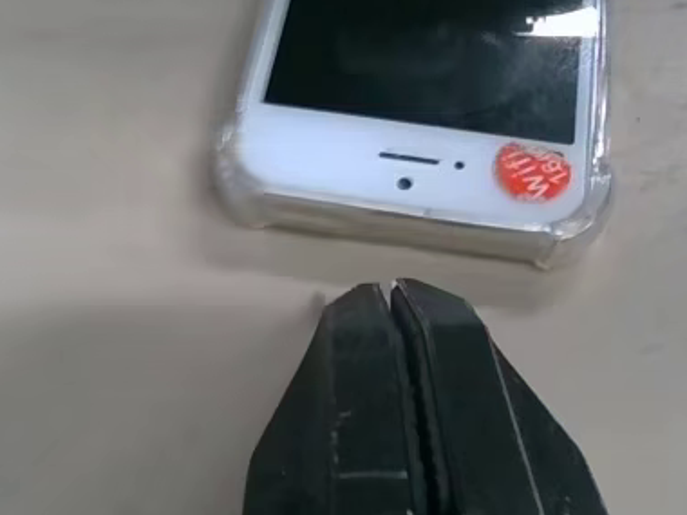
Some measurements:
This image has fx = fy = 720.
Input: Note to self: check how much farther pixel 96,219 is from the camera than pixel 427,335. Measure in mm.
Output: 35 millimeters
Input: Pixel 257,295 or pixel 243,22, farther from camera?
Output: pixel 243,22
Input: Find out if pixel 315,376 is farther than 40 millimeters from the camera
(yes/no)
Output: yes
